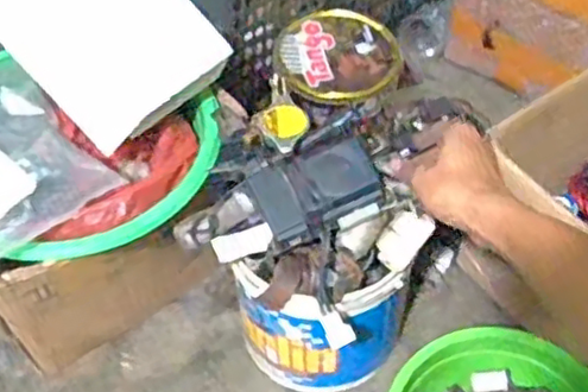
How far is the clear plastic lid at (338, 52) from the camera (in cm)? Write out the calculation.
Edge pixels: (272, 57), (402, 57)
Physical size ≈ 15.3 cm
Size in pixels = 402 - 272 = 130 px
Focal length ≈ 750 px
Distance = focal length * physical size / size in pixels = 750 * 15.3 / 130 = 88.3 cm
